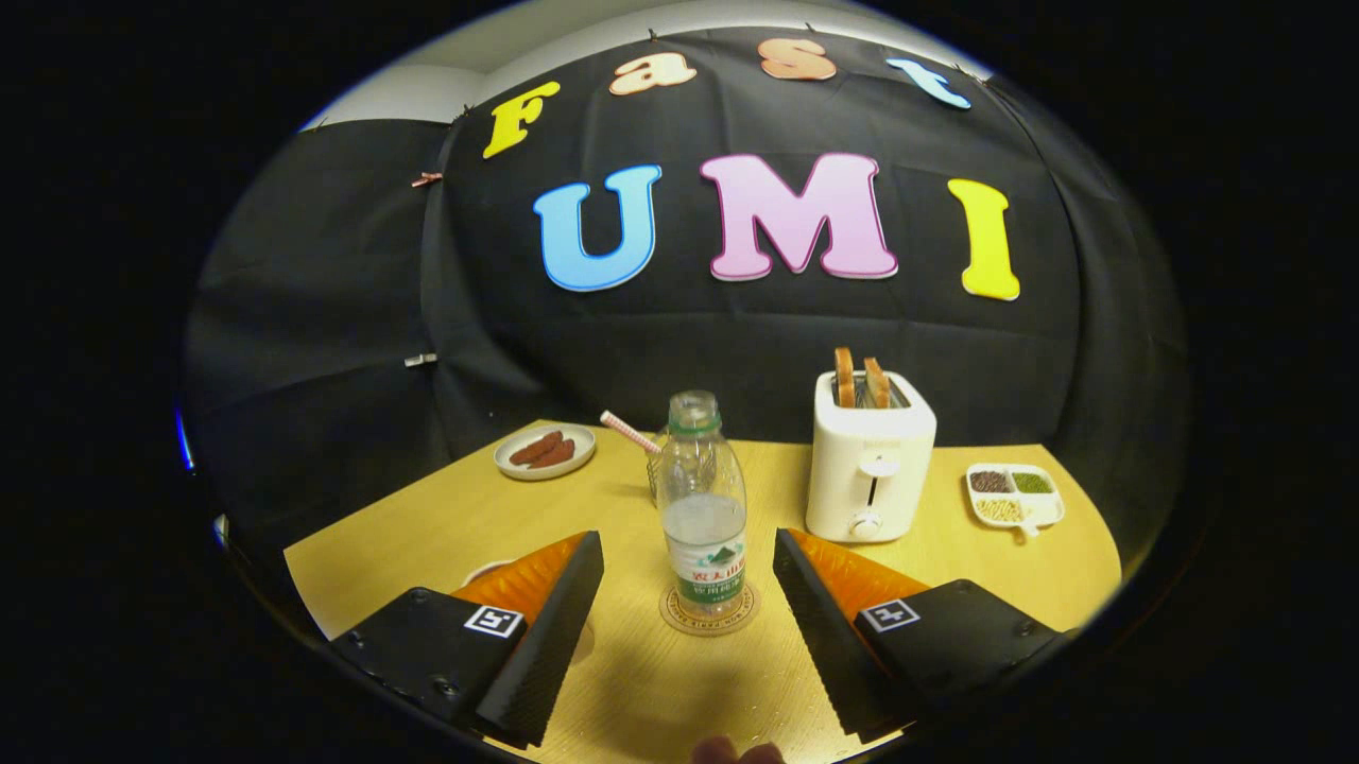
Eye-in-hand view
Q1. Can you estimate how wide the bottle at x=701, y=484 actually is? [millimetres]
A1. roughly 52 mm

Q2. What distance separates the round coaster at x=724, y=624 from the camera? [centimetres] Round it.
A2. roughly 22 cm

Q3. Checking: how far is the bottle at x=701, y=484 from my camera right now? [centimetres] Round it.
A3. roughly 18 cm

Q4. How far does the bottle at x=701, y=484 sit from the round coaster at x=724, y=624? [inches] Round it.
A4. roughly 6 in

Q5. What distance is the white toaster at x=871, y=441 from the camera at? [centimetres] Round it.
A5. roughly 26 cm

